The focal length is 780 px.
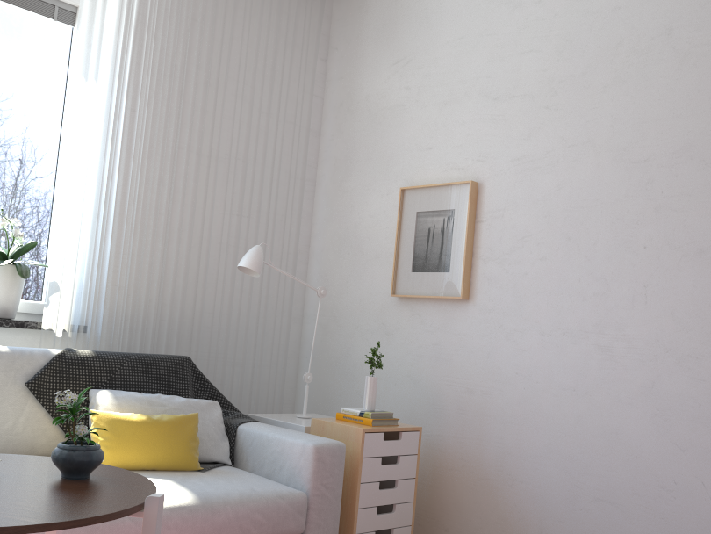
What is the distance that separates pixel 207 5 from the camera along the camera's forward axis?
12.2ft

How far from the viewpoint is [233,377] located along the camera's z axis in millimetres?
3824

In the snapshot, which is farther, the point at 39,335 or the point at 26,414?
the point at 39,335

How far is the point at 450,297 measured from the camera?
11.2 feet

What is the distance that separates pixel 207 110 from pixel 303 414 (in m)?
1.50

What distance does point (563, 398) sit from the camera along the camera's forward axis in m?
3.01

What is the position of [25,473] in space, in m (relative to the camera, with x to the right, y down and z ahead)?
(-0.62, 0.39, 1.48)

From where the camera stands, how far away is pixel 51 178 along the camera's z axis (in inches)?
139

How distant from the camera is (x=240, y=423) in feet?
10.2

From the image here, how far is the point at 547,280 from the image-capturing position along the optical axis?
3.13 meters

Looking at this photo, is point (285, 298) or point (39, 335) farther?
point (285, 298)

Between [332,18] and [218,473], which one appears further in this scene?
[332,18]

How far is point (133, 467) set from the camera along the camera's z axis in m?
2.65

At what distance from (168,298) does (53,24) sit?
1.32 m

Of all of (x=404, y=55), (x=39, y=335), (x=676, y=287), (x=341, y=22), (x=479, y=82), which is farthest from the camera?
(x=341, y=22)

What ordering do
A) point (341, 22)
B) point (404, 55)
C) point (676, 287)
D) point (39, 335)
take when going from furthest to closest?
point (341, 22) → point (404, 55) → point (39, 335) → point (676, 287)

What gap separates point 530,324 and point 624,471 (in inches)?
26.9

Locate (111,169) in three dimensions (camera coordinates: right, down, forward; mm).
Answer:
(-1040, -417, 3370)

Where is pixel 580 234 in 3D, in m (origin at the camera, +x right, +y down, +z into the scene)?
(0.89, -0.13, 3.05)

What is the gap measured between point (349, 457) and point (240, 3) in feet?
7.37

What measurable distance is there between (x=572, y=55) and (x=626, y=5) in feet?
0.89

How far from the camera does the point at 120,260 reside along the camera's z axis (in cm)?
338

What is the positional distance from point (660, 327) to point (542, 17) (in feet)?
4.68
